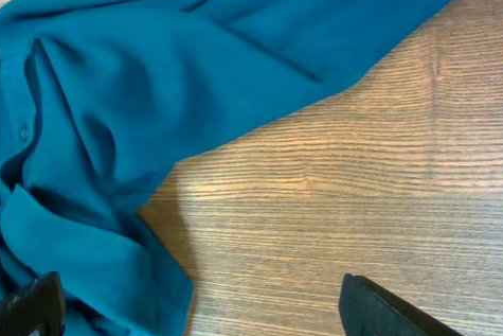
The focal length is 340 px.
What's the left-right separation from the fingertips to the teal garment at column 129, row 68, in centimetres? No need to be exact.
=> 5cm left
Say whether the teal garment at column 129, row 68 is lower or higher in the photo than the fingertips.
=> higher
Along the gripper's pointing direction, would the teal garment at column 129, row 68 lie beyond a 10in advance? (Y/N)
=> N
